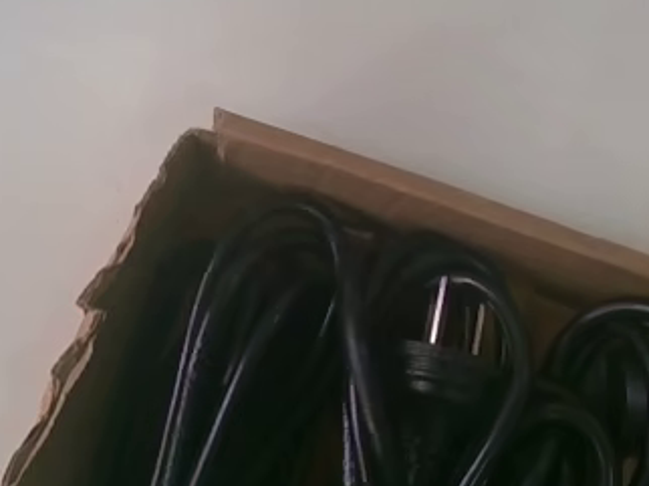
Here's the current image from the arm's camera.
Q1. How far away from the viewer does the cardboard box seen at column 132, row 273 sit? Answer in a sentence.
A1. In camera coordinates, the cardboard box seen at column 132, row 273 has a depth of 8.7 in.

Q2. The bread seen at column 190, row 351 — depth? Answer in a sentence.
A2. I can't tell, because I don't see any bread.

